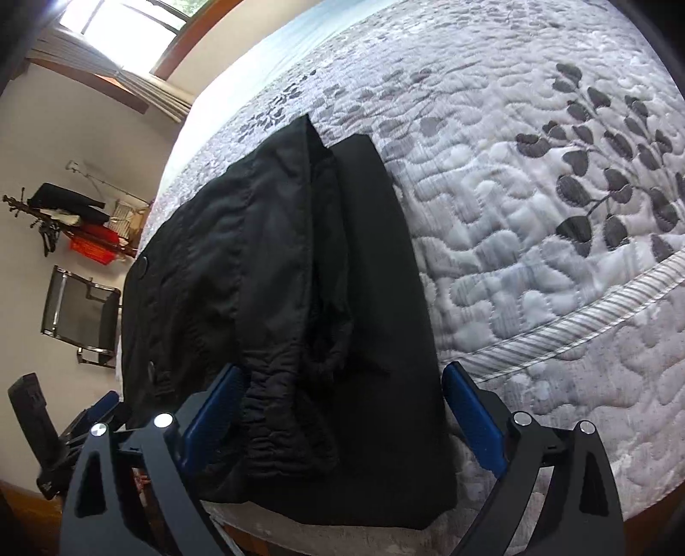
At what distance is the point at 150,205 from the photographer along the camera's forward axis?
2.123 m

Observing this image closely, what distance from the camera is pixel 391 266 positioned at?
12.7cm

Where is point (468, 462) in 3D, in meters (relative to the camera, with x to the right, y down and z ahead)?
(0.062, 0.084, 0.099)

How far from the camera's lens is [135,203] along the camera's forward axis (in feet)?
6.675

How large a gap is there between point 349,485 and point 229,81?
1.361 meters

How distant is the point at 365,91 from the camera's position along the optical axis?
20.6 cm

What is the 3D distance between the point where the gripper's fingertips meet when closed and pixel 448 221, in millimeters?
95

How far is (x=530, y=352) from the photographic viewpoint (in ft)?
0.326

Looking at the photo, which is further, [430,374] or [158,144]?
[158,144]

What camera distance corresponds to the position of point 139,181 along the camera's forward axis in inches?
76.24

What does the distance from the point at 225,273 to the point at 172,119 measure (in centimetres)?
226.5

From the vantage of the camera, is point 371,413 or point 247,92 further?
point 247,92

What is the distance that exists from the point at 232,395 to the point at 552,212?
17.6 centimetres

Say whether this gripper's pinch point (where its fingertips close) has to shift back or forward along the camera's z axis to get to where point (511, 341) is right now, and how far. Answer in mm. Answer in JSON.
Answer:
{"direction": "back", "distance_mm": 23}

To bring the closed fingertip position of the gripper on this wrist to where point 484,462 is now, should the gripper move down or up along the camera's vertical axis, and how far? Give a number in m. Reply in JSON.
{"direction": "down", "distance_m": 0.021}

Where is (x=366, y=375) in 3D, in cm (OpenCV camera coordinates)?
(1.0, 3.8, 11.5)

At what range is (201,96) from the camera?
40.41 inches

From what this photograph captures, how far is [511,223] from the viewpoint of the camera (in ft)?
0.371

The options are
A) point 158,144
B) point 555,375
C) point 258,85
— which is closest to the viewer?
point 555,375

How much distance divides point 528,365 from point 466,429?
4.7 centimetres

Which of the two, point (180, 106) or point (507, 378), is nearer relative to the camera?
point (507, 378)

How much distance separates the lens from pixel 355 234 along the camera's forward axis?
130 millimetres

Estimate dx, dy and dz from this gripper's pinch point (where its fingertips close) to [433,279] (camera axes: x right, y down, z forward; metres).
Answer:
(0.047, -0.043, 0.006)

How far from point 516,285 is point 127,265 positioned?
9.107 feet

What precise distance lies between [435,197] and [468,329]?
0.252 ft

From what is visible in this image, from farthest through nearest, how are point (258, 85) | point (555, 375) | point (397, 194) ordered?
1. point (258, 85)
2. point (397, 194)
3. point (555, 375)

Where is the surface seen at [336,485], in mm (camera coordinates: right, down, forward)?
(-3, 99, 108)
